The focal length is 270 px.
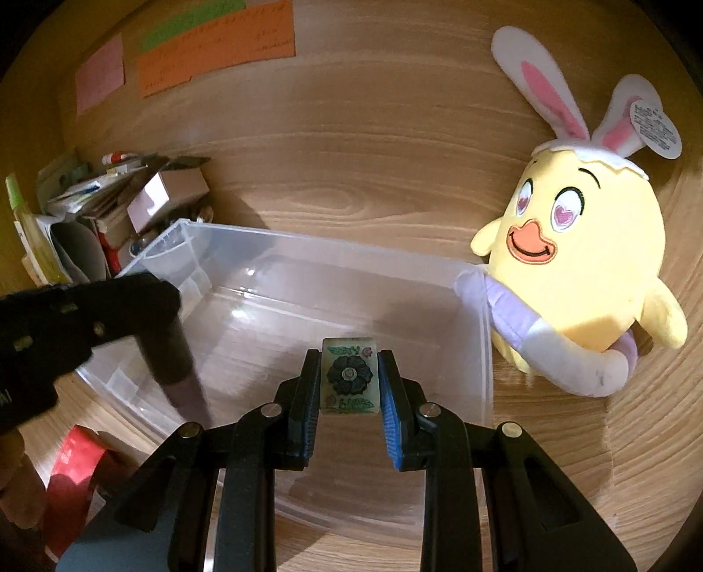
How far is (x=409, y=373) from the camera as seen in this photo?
192 mm

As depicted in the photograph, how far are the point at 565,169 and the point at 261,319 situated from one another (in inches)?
10.21

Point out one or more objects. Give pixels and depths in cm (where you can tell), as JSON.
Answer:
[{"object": "clear plastic bin", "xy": [479, 352]}, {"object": "soft plush chick", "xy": [580, 281]}, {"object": "red glossy roll", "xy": [75, 466]}, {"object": "small rectangular tile", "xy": [349, 376], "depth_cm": 11.2}]

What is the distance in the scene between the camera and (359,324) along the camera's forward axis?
0.223 m

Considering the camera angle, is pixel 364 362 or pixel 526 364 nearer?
pixel 364 362

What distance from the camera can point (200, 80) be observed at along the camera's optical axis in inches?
7.33

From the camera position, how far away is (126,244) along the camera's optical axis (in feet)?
0.784

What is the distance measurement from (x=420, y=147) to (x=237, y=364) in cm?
24.1

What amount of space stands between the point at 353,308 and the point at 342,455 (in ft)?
0.377

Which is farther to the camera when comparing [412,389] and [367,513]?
[367,513]

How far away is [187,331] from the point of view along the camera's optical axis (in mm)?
219

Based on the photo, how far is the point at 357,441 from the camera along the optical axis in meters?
0.156

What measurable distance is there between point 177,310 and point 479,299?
0.528 feet

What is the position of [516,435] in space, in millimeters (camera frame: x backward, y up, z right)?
(-60, -42, 50)

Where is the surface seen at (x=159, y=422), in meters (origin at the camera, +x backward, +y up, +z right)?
(-0.153, -0.099, -0.142)

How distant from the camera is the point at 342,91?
190 millimetres

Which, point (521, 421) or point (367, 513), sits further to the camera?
point (521, 421)

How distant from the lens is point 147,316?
0.086 meters
